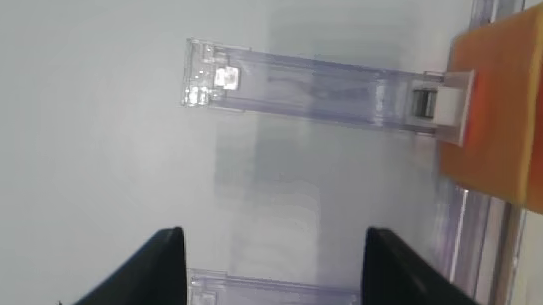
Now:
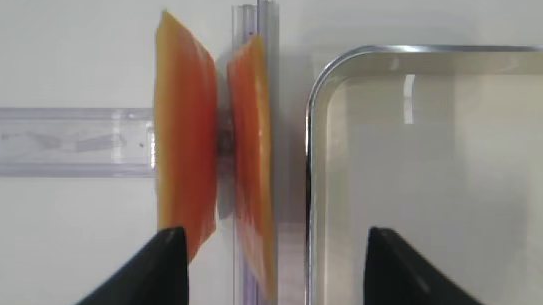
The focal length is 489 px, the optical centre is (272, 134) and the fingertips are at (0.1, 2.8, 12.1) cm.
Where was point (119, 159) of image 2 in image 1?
[367, 111]
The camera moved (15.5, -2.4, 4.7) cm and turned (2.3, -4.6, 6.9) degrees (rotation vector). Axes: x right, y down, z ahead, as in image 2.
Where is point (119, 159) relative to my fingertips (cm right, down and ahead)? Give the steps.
Same point in image 1: (367, 111)
Lens distortion: small
With the camera's turn undone = (367, 111) rotated by (-2.3, 4.6, -6.9) degrees = (406, 117)
Disparity in x = 406 - 119 = 287 px
Pixels from centre = 406 - 272 = 134 px
Depth = (focal length × move right - pixels from centre × move ahead) / disparity = (489 × 15.5 - 134 × 4.7) / 287 = (7579.5 - 629.8) / 287 = 6949.7 / 287 = 24.2 cm
Right of the camera = (x - centre x) × depth / focal length = (119 - 272) × 24.2 / 489 = -7.6 cm
Down from the camera = (y - centre y) × depth / focal length = (159 - 134) × 24.2 / 489 = 1.2 cm
Offset = (right, down, depth) - fingertips = (-7.6, 1.2, 24.2) - (0.1, 2.8, 12.1) = (-7.7, -1.6, 12.1) cm
Between the fingers? no
